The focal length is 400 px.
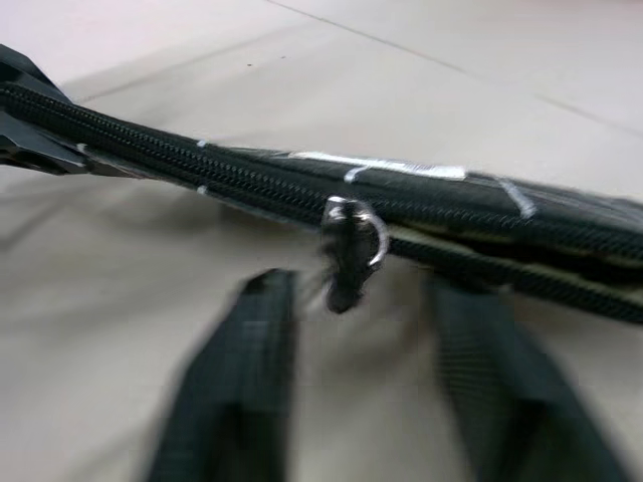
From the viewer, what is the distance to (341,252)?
0.285ft

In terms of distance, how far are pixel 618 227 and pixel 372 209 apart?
5.1 cm

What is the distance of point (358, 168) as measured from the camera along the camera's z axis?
106 millimetres

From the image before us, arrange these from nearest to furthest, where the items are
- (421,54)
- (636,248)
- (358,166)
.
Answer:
(636,248), (358,166), (421,54)

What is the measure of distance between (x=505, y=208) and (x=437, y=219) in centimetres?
1.5

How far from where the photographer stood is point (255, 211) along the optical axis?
0.356ft

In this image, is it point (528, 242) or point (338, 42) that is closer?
point (528, 242)

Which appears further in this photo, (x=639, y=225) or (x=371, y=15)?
(x=371, y=15)

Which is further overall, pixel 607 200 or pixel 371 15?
pixel 371 15

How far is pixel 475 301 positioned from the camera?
2.83 inches

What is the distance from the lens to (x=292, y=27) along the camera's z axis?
1.063ft

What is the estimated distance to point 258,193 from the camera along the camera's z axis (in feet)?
0.349

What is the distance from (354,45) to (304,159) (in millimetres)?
230

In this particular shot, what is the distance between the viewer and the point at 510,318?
6.9 cm

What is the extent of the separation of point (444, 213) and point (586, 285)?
0.109ft

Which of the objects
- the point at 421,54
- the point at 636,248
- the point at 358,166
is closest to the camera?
the point at 636,248

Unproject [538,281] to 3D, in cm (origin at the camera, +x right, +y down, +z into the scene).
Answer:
(4.8, 0.9, 8.5)

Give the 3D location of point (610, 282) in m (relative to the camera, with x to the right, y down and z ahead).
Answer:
(0.062, 0.009, 0.083)

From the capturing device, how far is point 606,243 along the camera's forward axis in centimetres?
7.9

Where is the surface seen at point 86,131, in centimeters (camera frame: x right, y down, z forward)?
(-7.8, -3.7, 13.3)

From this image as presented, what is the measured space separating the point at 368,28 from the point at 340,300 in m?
0.297

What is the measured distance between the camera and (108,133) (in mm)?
128
